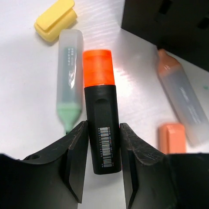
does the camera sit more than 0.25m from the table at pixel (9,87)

Nope.

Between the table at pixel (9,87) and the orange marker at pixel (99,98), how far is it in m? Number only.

0.100

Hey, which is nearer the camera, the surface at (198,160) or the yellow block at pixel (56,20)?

surface at (198,160)

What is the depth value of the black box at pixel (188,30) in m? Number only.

0.135

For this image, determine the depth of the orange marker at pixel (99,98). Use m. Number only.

0.138

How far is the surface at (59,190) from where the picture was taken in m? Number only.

0.072

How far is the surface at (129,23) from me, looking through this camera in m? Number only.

0.167

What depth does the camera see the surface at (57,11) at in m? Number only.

0.167

